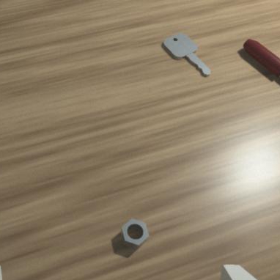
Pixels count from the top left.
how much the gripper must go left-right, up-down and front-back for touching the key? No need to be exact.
Right: 0.07 m, up: 0.07 m, forward: 0.24 m
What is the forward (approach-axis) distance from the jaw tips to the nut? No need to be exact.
Around 0.11 m
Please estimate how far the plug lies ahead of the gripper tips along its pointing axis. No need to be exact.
Around 0.22 m
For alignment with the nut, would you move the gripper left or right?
Right
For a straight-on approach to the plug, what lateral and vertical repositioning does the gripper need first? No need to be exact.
Right: 0.14 m, up: 0.06 m
